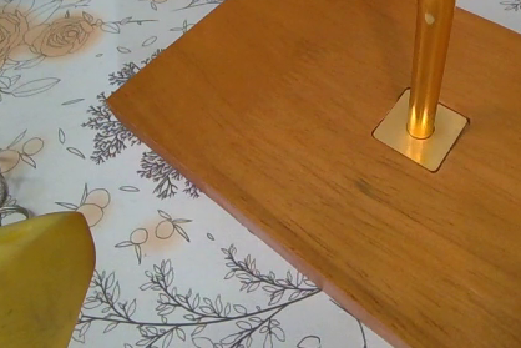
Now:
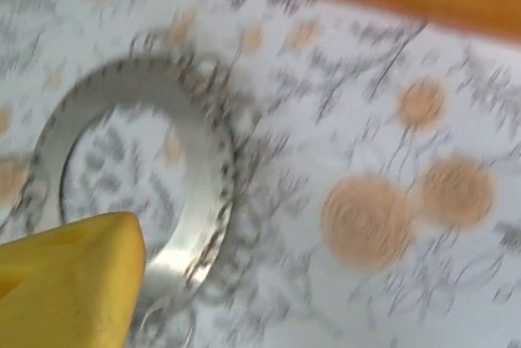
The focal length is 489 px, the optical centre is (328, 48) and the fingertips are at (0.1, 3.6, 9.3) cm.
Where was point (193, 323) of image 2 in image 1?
out of view
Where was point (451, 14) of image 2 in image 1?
[359, 290]
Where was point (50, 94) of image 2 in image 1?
out of view
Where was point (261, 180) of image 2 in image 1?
out of view
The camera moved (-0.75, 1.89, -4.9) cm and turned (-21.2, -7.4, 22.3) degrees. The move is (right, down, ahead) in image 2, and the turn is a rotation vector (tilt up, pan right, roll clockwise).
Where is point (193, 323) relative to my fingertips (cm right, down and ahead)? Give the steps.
Match in image 1: out of view, so can't triangulate
Depth ≈ 22.3 cm
Right of the camera ≈ -6.3 cm
Down from the camera ≈ 12.7 cm
Offset = (right, down, depth) − fingertips = (-6.3, 12.7, 22.3) − (0.1, 3.6, 9.3) = (-6.4, 9.1, 13.0) cm
Is that point where the fingertips would close? no
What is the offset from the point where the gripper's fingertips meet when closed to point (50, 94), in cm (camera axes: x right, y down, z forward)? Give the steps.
Match in image 1: out of view, so can't triangulate
Depth ≈ 29.1 cm
Right of the camera ≈ -16.8 cm
Down from the camera ≈ 2.8 cm
Offset = (right, down, depth) − fingertips = (-16.8, 2.8, 29.1) − (0.1, 3.6, 9.3) = (-16.9, -0.8, 19.8) cm
Is that point where the fingertips would close? no
